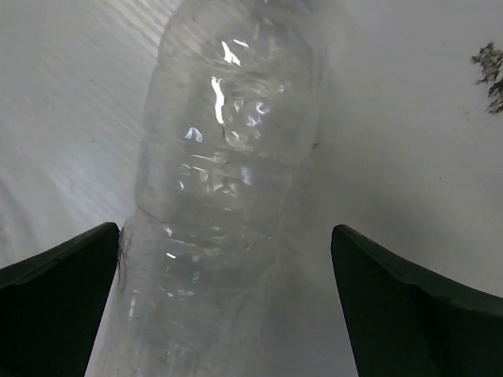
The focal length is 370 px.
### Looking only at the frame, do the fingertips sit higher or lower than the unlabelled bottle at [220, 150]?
lower

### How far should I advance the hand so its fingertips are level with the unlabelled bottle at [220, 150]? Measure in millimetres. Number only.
39

